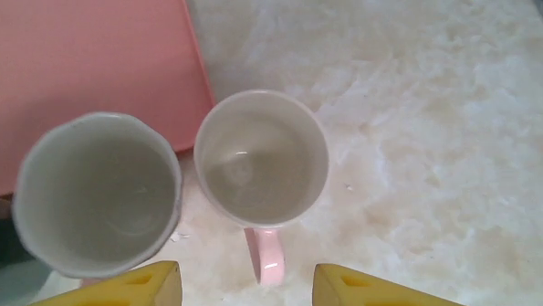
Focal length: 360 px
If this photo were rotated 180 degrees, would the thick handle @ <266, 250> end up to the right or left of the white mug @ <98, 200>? left
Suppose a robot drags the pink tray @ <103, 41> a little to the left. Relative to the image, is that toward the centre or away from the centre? away from the centre
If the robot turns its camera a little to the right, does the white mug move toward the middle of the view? no
